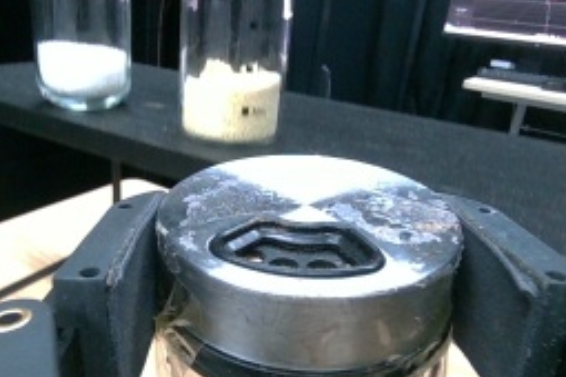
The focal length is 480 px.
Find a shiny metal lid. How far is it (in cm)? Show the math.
Location: (311, 242)
Edges: (167, 263), (456, 263)
Size in the image = 456 - 167 = 289 px
Real size ≈ 4.6 cm
Distance = focal length * real size / size in the image = 480 * 4.6 / 289 = 7.6 cm
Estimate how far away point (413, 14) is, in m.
1.991
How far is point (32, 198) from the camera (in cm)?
145.5
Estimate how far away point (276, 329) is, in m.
0.068
